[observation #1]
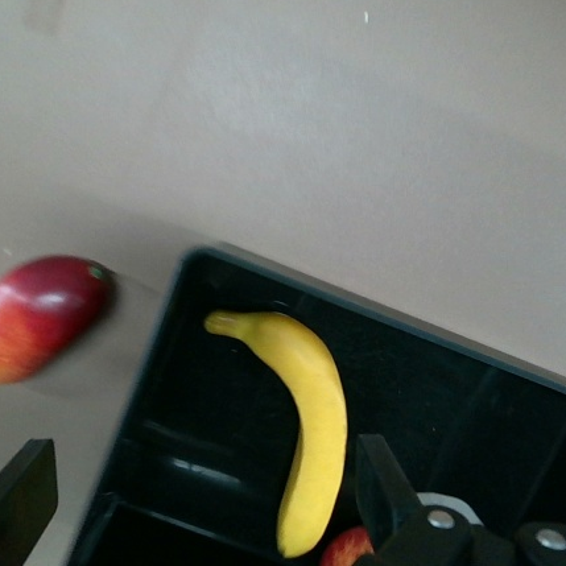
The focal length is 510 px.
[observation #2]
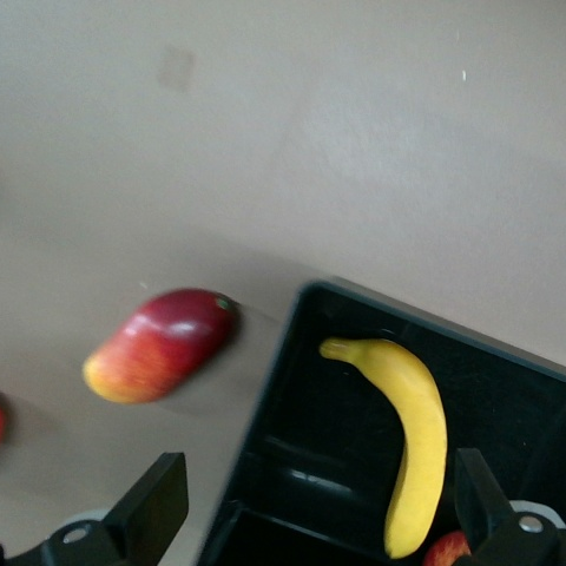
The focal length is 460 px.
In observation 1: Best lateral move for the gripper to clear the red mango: right.
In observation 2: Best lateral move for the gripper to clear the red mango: right.
